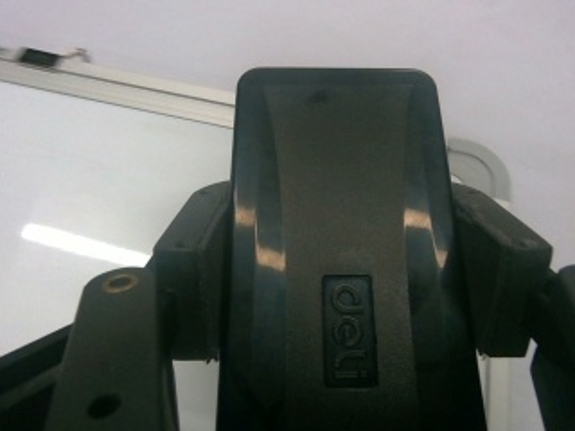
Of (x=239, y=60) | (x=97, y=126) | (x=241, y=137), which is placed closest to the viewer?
(x=241, y=137)

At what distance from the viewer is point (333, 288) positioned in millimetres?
77

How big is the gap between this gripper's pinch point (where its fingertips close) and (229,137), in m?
0.077

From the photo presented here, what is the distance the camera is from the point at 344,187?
0.085 m

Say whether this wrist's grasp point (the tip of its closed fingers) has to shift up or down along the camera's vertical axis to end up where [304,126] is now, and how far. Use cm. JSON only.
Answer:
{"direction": "up", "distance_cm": 2.7}

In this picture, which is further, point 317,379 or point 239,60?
point 239,60

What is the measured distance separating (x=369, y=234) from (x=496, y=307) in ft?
0.090

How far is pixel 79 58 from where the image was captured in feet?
0.632

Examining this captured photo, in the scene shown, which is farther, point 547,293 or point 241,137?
point 241,137

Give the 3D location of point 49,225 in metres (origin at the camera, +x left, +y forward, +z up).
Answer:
(0.087, 0.147, -0.004)

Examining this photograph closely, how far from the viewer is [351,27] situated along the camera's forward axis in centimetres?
20.4

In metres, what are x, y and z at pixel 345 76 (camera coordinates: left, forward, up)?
(-0.014, 0.095, 0.034)

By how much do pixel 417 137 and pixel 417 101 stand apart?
1.0 cm

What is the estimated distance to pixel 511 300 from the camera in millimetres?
70

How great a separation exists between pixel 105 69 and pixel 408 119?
5.71 inches

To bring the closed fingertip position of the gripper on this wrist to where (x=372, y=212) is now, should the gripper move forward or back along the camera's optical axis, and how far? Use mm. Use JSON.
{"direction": "back", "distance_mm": 29}

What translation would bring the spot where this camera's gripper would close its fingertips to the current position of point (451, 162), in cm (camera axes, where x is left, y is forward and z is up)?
(-5.2, 4.3, 2.8)

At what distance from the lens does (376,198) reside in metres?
0.084

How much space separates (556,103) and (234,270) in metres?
0.188

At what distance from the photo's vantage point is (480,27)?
206mm

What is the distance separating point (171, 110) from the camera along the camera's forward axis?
0.170m

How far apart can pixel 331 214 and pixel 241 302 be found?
0.026 metres

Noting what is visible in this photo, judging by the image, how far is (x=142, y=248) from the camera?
5.65 inches

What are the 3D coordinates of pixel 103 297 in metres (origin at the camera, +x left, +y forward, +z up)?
(0.030, 0.065, -0.013)

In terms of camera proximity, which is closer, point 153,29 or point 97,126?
point 97,126

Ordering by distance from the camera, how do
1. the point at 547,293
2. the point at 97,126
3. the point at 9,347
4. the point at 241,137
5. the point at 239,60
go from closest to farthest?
the point at 547,293
the point at 241,137
the point at 9,347
the point at 97,126
the point at 239,60

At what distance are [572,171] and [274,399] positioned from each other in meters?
0.170
